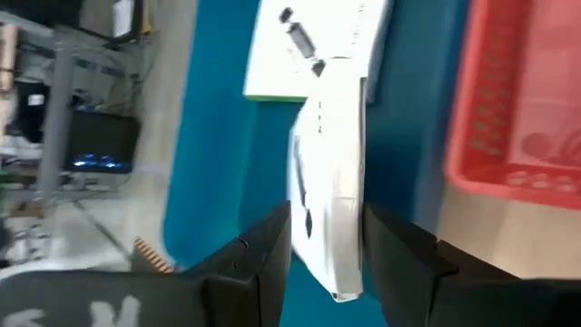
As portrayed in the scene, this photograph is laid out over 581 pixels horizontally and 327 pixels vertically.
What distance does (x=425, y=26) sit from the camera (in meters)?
0.161

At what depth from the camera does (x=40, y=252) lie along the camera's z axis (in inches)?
116.94

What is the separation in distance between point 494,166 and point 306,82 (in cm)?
12.4

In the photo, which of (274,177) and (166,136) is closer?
(274,177)

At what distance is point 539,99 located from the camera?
12.9 centimetres

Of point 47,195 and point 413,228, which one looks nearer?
point 413,228

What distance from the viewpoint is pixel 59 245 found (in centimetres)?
301.4

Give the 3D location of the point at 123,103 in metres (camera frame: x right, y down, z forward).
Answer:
(-1.427, -0.536, 2.447)

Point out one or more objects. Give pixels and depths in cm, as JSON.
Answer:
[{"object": "white card", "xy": [329, 204], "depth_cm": 10.2}]

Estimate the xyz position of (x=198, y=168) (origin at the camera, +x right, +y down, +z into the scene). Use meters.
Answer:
(-0.079, 0.001, 0.246)

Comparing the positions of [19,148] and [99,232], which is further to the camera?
[99,232]

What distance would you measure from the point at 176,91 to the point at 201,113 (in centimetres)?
190.6

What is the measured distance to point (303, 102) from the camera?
0.688 feet

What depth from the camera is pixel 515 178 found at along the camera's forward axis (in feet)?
0.344

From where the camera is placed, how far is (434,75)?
15.6cm

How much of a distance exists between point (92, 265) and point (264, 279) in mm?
3071

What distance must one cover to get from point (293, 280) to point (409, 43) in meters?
0.159

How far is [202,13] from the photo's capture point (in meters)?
0.213
